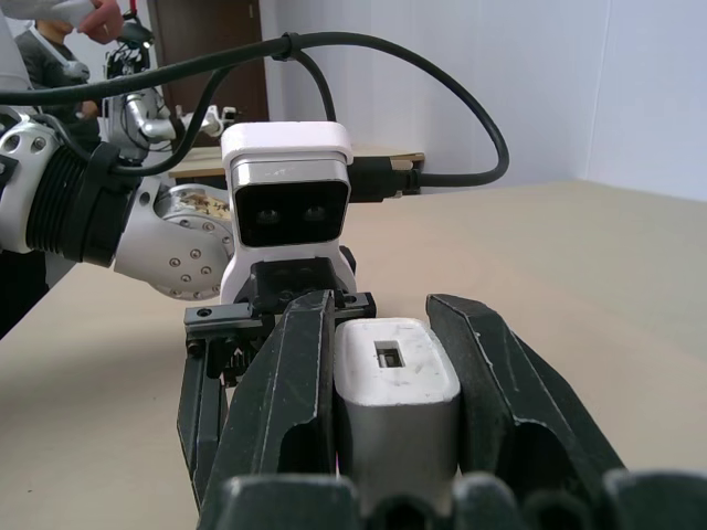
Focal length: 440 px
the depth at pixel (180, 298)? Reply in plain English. The distance from the camera to pixel (180, 298) is 9.5 inches.
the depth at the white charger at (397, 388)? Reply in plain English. The distance from the camera to the white charger at (397, 388) is 2.9 inches.
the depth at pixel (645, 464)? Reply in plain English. The distance from the camera to pixel (645, 464) is 7.1 inches.
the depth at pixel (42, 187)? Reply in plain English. The distance from the camera to pixel (42, 187) is 7.9 inches.
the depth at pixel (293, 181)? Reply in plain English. The distance from the camera to pixel (293, 181) is 5.9 inches.
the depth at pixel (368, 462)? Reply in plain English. The distance from the camera to pixel (368, 462) is 2.9 inches.
